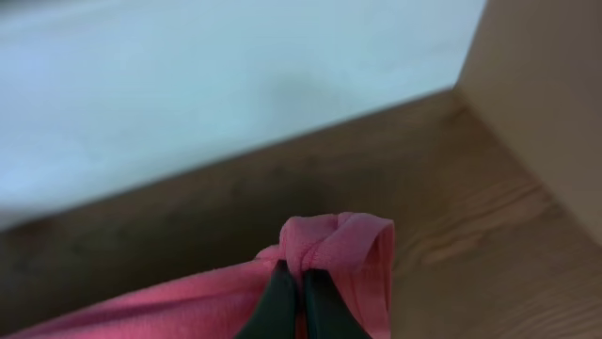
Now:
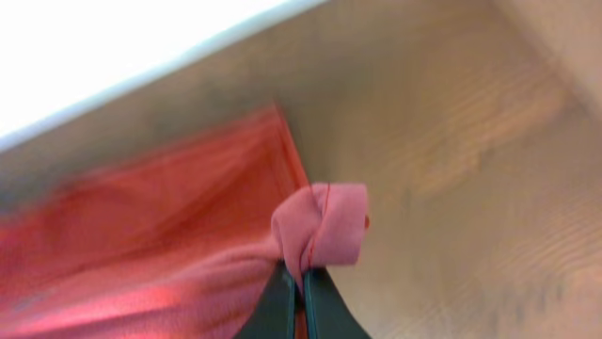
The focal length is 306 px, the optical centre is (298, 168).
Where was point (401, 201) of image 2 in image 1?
[415, 267]
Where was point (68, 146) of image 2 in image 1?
[176, 197]
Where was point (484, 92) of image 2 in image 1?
[482, 195]
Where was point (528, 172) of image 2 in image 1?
[518, 258]
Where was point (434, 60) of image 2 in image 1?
[444, 169]
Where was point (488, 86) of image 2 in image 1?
[485, 191]
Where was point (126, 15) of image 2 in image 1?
[240, 119]
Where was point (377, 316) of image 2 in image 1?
out of view
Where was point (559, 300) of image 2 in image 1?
out of view
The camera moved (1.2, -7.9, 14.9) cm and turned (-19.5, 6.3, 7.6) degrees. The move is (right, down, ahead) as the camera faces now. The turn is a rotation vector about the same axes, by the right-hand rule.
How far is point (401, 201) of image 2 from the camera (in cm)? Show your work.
In image 1: (415, 267)
Lens distortion: small
Without the rotation = (415, 267) rotated by (19.5, -6.3, -7.6) degrees = (378, 146)
Parallax in y = 146 − 201 = -55 px
Pixels from centre = 146 − 168 = -22 px
Depth = (focal length × move down − pixels from centre × move ahead) ÷ parallax = (306 × (-7.9) − (-22) × 14.9) ÷ (-55) = (-2417.4 − (-327.8)) ÷ (-55) = -2089.6 ÷ (-55) = 38.0 cm
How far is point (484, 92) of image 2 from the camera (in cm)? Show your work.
In image 1: (482, 195)
Lens distortion: small
Without the rotation = (482, 195) rotated by (19.5, -6.3, -7.6) degrees = (440, 68)
Parallax in x = 440 − 484 = -44 px
Pixels from centre = 440 − 298 = 142 px
Depth = (focal length × move right − pixels from centre × move ahead) ÷ parallax = (306 × 1.2 − 142 × 14.9) ÷ (-44) = (367.2 − 2115.8) ÷ (-44) = -1748.6 ÷ (-44) = 39.7 cm
